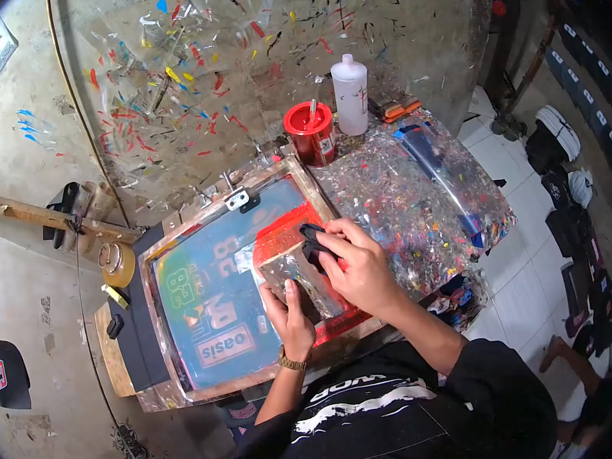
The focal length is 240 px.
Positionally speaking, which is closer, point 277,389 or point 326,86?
point 277,389

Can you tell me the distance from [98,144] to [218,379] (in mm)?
647

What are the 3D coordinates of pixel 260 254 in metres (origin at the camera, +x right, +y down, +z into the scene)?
(-0.108, 0.058, 0.556)

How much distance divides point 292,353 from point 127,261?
2.115 ft

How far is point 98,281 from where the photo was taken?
736 mm

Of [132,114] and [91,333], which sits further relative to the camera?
[91,333]

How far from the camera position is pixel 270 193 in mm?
616

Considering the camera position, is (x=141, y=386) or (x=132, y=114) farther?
(x=141, y=386)

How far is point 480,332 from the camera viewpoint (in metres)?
0.870

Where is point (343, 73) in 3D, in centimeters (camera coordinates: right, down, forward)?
(8.8, -34.6, 44.3)

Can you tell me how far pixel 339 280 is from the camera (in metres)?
0.292

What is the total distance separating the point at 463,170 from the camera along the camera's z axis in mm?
522

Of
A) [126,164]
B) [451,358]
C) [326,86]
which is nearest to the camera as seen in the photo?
[451,358]

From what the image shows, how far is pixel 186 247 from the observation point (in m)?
0.617

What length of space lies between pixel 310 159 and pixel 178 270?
1.569ft

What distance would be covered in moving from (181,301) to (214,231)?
8.57 inches

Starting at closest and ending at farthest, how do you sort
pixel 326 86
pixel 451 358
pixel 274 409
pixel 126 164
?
pixel 451 358, pixel 274 409, pixel 126 164, pixel 326 86

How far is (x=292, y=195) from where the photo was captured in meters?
0.598

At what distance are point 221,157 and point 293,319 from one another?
0.520 m

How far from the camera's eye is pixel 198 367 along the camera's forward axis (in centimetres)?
49.4

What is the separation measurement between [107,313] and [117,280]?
17.7 cm

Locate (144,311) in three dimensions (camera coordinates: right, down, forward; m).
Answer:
(-0.490, 0.250, 0.575)

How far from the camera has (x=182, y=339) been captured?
529 millimetres
